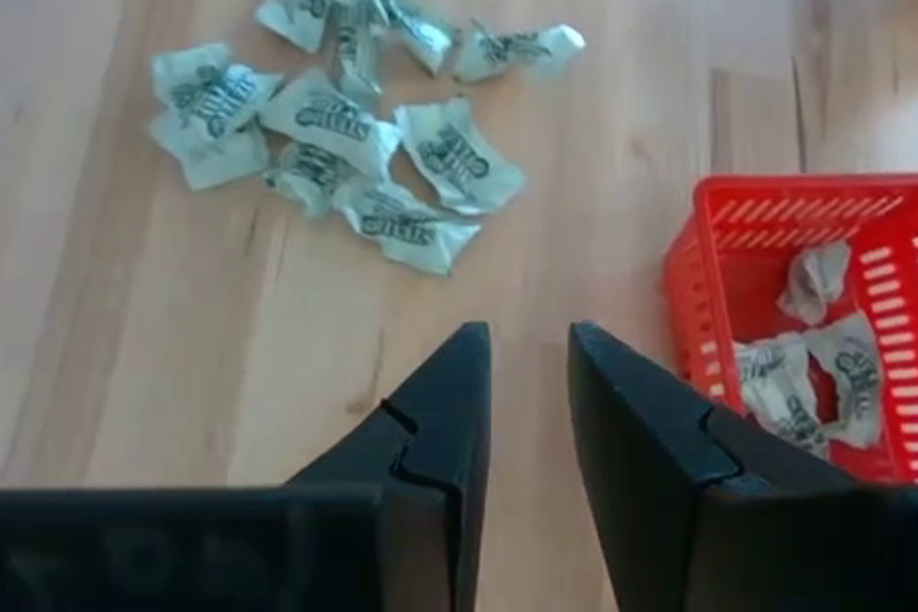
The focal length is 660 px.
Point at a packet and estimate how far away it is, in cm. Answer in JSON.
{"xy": [466, 168], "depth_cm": 25.9}
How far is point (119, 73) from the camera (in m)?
0.25
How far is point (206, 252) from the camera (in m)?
0.24
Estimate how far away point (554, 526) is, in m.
0.23
